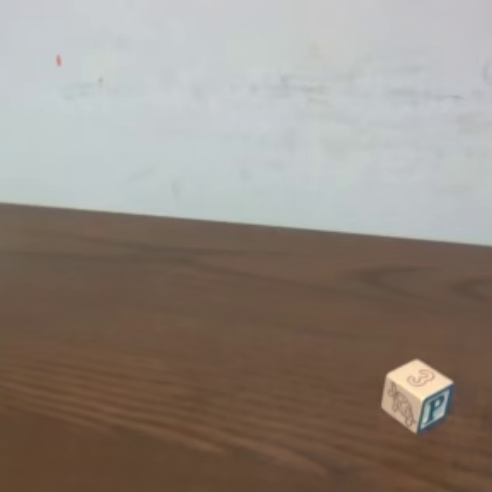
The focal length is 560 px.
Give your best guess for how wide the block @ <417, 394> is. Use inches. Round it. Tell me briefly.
I'd estimate 2 inches.
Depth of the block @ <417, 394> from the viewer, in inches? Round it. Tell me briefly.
I'd say 13 inches.
